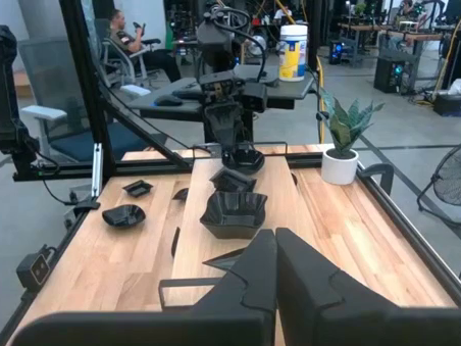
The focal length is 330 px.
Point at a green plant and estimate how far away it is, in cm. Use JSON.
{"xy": [350, 122], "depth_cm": 83.0}
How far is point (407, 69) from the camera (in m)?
4.769
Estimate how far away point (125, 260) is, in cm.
65.5
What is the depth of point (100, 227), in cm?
75.5
